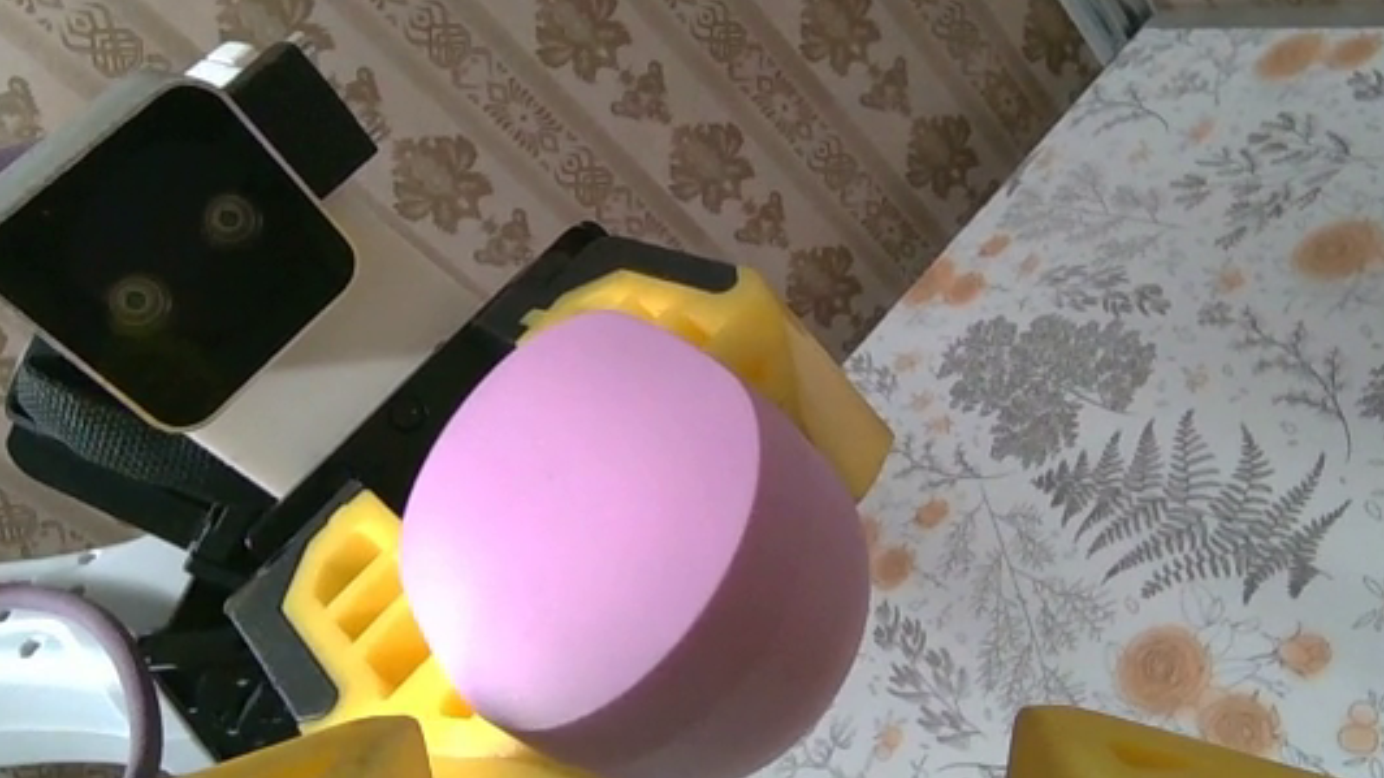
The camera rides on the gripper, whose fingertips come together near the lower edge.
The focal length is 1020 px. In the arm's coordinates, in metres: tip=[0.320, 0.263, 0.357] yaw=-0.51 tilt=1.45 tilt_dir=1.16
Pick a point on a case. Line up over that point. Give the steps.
Case: pixel (636, 542)
Going straight down, the gripper lands at: (720, 758)
Error right in the picture ≈ 0.005 m, after correcting for the viewing angle (in raw pixels, the point is left of the landing spot)
Error up in the picture ≈ 0.009 m
Picture right, in the arm's axes = (cos(yaw), sin(yaw)) = (cos(-0.51), sin(-0.51)) = (0.873, -0.488)
Picture up, in the arm's axes = (-sin(yaw), cos(yaw)) = (0.488, 0.873)
Move = error right · picture right + error up · picture up = 0.005 · (0.873, -0.488) + 0.009 · (0.488, 0.873) = (0.009, 0.005) m
Target = tip + move = (0.320, 0.263) + (0.009, 0.005) = (0.329, 0.268) m
Length of the move = √(0.009² + 0.005²) = 0.010 m
Already lined up (within 0.02 m)? 0.010 < 0.02, so yes
